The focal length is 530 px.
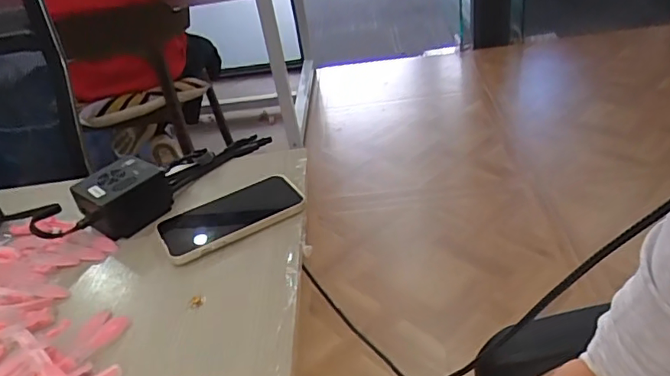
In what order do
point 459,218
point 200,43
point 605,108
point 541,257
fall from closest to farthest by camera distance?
point 541,257 < point 459,218 < point 200,43 < point 605,108

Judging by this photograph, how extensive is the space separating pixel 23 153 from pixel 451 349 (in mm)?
1444

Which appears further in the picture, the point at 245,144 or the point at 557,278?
the point at 557,278

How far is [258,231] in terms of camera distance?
0.517 m

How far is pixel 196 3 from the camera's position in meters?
1.819

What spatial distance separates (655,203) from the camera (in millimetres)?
1622

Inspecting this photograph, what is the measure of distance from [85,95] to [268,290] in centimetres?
129.5

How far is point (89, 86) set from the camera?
146.1 centimetres

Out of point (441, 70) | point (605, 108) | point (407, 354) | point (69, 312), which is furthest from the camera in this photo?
point (441, 70)

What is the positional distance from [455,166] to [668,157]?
0.695m

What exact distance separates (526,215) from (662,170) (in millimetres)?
494

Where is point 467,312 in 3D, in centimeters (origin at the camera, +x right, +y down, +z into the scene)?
(33.5, 31.6, 134.5)

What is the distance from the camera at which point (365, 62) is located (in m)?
2.638

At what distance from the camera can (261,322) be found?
43.9cm

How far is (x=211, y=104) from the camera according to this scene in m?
2.360

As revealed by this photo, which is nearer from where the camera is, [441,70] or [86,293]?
[86,293]

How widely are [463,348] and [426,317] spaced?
0.135 m

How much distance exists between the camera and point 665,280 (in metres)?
0.288

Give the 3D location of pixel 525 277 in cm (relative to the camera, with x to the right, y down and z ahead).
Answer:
(49.7, 23.5, 139.4)

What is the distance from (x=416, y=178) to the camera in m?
1.867

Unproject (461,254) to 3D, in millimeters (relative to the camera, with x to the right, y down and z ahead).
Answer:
(365, 191, 1534)

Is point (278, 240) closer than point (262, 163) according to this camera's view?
Yes

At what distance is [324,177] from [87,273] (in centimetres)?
140.5
